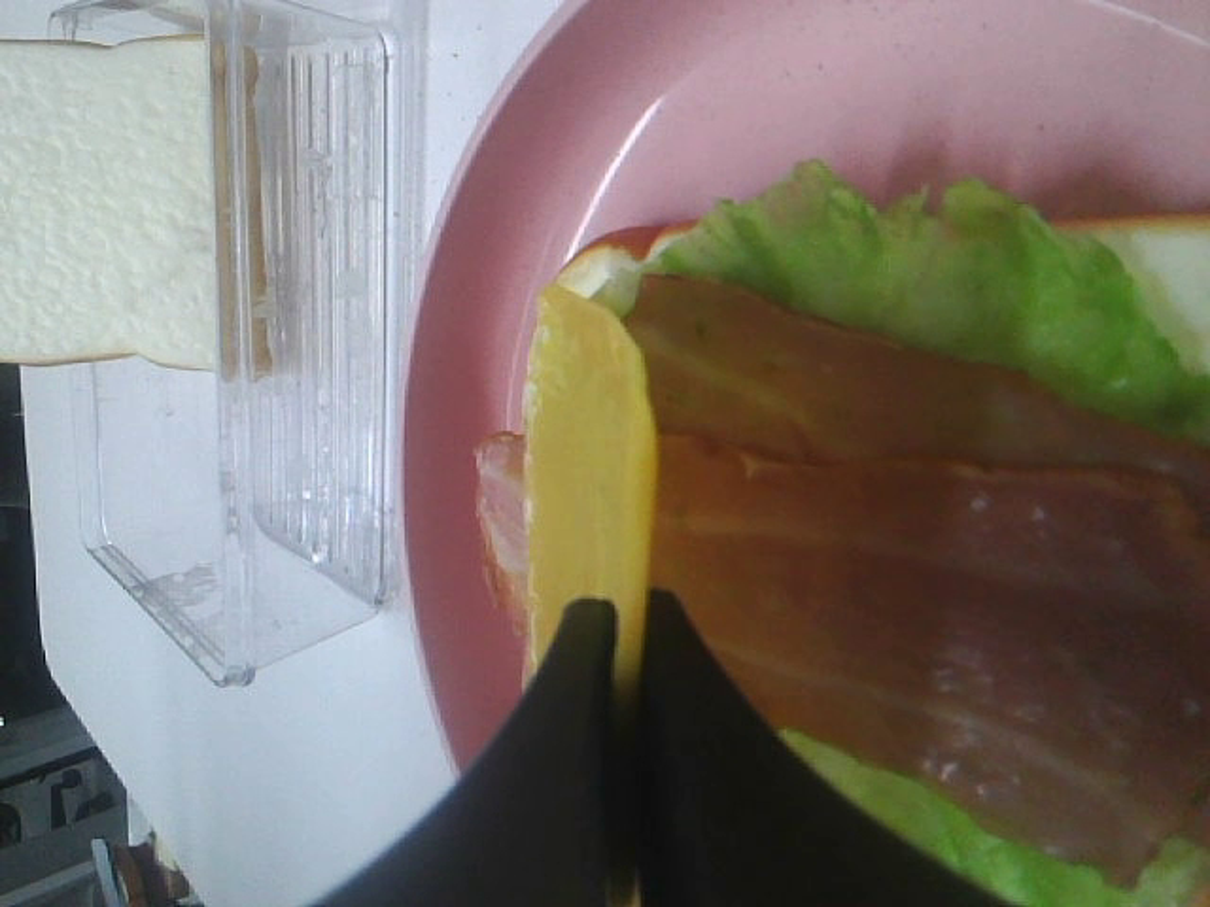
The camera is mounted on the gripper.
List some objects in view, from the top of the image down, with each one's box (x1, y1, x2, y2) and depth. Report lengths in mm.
- pink plate: [405, 0, 1210, 765], 177 mm
- clear plastic container: [51, 0, 425, 684], 292 mm
- white bread slice: [0, 38, 217, 368], 294 mm
- green lettuce leaf: [645, 161, 1210, 440], 118 mm
- white bread slice: [556, 214, 1210, 374], 106 mm
- bacon slice: [626, 276, 1210, 520], 145 mm
- bacon slice: [475, 433, 529, 633], 187 mm
- bacon slice: [652, 436, 1210, 881], 113 mm
- green lettuce leaf: [783, 731, 1210, 907], 120 mm

